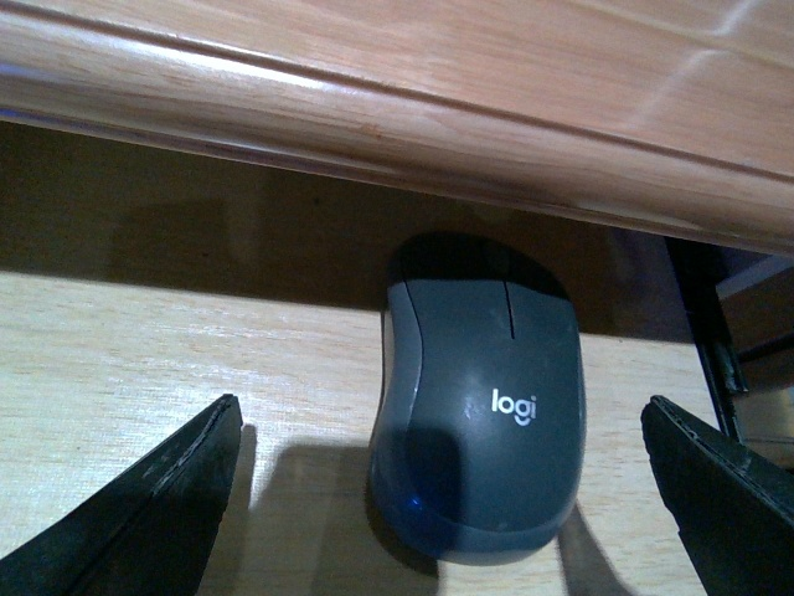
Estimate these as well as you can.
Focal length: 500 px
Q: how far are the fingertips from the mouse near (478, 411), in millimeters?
18 mm

